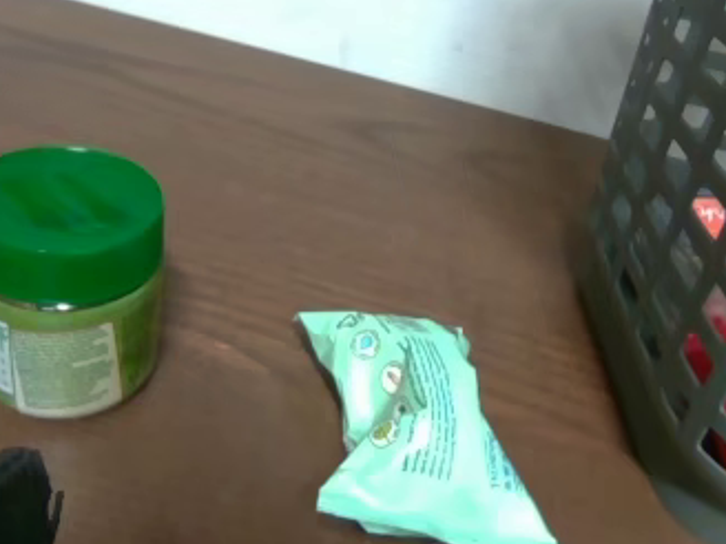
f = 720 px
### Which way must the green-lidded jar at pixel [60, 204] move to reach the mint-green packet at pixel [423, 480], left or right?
right

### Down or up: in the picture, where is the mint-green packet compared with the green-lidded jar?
down

